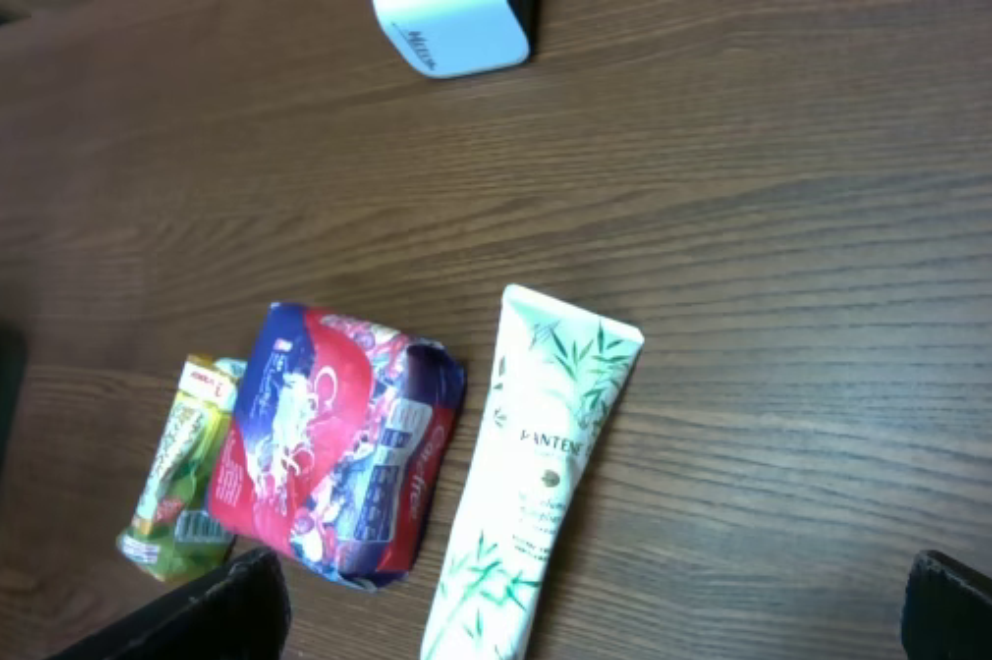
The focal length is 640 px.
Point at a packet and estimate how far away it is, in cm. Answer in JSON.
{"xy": [175, 541], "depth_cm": 37.9}
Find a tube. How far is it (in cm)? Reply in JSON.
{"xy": [564, 356], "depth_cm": 30.4}
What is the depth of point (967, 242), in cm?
28.6
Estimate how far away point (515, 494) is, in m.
0.28
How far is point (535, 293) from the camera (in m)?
0.34
